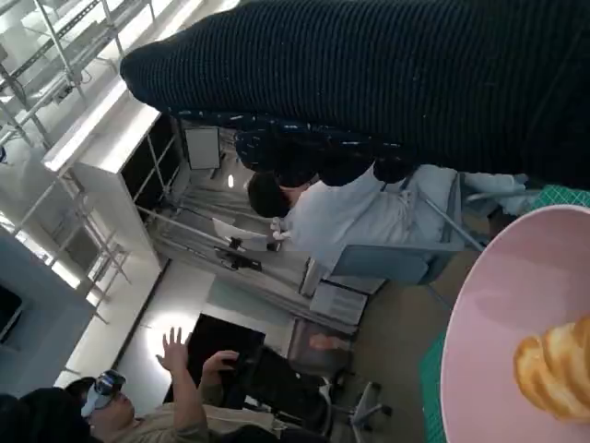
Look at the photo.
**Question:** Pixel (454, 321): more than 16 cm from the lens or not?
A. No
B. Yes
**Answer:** B. Yes

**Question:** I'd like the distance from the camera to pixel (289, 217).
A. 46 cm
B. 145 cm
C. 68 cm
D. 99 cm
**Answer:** B. 145 cm

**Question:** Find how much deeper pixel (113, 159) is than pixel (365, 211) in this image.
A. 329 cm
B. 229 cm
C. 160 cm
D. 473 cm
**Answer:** C. 160 cm

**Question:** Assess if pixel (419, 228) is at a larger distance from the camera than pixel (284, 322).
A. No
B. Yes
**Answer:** A. No

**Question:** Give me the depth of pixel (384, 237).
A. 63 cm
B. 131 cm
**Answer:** B. 131 cm

